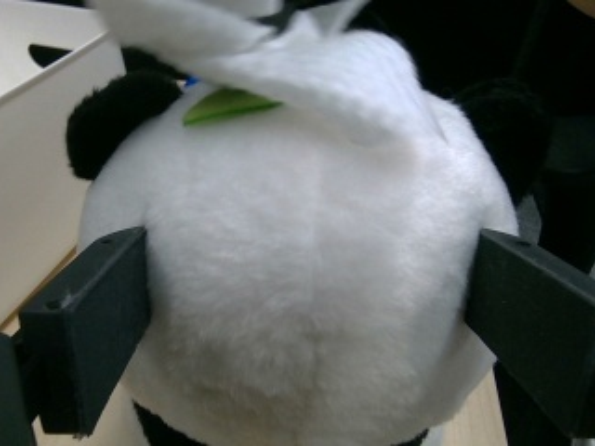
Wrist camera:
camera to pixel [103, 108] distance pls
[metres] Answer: about 0.104 m
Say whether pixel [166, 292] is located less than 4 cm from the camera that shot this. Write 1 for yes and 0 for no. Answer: 0
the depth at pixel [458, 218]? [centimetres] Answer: about 8.6 cm
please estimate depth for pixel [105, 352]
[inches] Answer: about 2.7 in
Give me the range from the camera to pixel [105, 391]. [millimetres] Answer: about 68 mm
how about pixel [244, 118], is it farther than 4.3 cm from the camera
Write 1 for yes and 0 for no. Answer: 1
